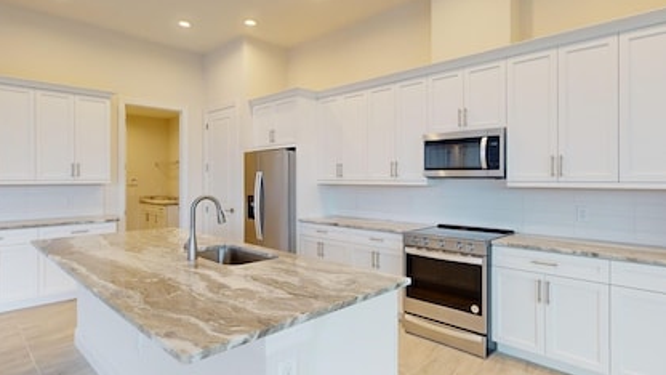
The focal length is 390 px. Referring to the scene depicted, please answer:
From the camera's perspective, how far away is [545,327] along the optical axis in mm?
2695

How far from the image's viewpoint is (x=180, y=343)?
42.1 inches

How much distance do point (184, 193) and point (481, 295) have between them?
13.9ft

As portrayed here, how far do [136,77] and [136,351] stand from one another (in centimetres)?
404

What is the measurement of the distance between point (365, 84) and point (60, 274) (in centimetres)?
376

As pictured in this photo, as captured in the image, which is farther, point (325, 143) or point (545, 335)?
point (325, 143)

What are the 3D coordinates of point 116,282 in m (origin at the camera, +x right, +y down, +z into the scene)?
(-0.94, 0.41, 1.68)

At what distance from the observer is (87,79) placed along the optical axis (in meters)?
4.67

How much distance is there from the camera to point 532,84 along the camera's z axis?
9.60ft

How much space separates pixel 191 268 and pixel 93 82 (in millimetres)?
3938

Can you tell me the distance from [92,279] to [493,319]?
8.58ft

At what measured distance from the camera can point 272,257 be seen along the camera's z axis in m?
2.23

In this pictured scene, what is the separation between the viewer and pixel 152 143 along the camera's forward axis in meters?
7.75

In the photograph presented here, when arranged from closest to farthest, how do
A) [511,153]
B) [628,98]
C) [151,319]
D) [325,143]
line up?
[151,319] < [628,98] < [511,153] < [325,143]

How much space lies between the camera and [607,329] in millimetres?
2448

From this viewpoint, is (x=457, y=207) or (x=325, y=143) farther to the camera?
(x=325, y=143)

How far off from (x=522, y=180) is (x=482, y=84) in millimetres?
847

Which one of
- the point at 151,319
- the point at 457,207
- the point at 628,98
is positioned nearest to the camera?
the point at 151,319

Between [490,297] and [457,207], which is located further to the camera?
[457,207]

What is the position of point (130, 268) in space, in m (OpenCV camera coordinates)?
(-1.01, 0.40, 1.94)

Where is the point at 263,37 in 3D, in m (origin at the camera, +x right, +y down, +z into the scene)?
(-0.93, -2.00, 5.09)

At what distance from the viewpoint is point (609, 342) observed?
2.44 meters

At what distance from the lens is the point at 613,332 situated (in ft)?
7.96
